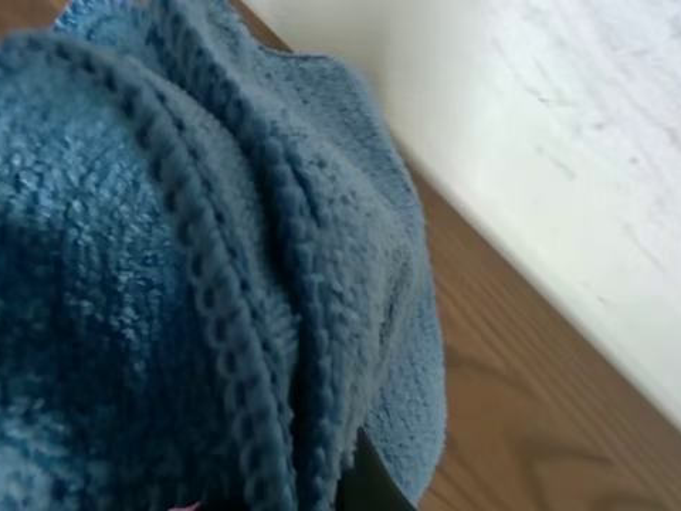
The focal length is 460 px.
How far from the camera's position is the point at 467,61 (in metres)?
0.264

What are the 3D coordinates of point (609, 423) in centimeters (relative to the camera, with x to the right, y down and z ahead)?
(21.2, 13.4, 38.2)

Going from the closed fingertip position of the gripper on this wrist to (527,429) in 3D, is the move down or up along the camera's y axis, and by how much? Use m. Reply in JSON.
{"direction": "down", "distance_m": 0.089}

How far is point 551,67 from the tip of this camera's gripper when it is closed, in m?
0.234

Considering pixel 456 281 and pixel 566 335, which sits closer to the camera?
pixel 456 281

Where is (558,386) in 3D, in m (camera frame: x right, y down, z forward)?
(0.161, 0.098, 0.355)

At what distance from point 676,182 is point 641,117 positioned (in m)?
0.048

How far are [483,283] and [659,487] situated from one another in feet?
0.850

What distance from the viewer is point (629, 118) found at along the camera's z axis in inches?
9.93

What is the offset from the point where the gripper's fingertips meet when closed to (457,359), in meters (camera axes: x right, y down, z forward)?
(0.085, 0.034, 0.213)

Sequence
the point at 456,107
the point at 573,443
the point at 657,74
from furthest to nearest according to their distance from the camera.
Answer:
the point at 573,443 > the point at 456,107 > the point at 657,74

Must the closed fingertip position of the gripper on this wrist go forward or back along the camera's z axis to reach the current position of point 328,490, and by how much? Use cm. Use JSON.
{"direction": "back", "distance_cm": 3.6}

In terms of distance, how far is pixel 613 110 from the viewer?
0.252 m

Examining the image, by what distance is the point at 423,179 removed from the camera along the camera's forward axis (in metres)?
0.311

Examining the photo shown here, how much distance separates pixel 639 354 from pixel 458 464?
0.205m

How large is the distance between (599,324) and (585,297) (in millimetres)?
30

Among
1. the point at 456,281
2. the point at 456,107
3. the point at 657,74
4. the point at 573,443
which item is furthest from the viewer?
the point at 573,443

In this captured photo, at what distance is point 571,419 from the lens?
359 millimetres

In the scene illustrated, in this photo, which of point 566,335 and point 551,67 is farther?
point 566,335

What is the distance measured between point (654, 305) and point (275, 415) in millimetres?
380

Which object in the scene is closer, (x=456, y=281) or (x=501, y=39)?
(x=501, y=39)

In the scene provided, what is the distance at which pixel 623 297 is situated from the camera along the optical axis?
1.188ft

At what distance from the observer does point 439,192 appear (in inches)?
12.50

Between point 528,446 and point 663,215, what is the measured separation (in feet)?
0.576

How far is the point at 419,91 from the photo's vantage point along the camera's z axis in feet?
0.948

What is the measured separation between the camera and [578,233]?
1.078 feet

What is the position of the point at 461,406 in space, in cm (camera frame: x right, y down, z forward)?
(7.8, 9.8, 30.7)
